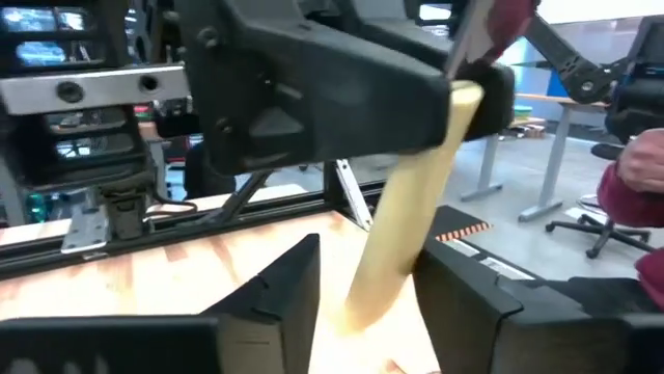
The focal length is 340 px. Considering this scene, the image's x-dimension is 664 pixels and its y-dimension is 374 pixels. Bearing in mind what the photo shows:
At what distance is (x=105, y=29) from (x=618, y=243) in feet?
10.617

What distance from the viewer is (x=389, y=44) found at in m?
0.079

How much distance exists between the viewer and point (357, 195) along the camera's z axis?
631 mm

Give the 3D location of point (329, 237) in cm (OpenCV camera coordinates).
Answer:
(-1.0, 8.0, 57.5)

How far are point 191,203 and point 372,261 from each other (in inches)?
23.84

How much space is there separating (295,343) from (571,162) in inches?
210.79

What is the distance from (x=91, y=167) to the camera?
0.111 metres

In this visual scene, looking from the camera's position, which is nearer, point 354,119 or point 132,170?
point 354,119

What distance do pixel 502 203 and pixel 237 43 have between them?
3492mm

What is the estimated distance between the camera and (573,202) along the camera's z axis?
3107 millimetres

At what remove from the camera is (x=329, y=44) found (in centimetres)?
6.4

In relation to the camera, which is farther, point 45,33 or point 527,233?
point 527,233

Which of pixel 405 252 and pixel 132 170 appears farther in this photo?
pixel 132 170

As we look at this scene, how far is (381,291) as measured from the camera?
0.091 m

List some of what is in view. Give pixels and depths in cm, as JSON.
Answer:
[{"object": "pale handle", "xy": [399, 224], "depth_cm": 8.0}]

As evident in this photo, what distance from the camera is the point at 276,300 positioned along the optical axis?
6.4cm

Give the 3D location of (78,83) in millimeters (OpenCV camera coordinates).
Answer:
(-74, -31, 95)

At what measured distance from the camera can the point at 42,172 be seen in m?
0.105
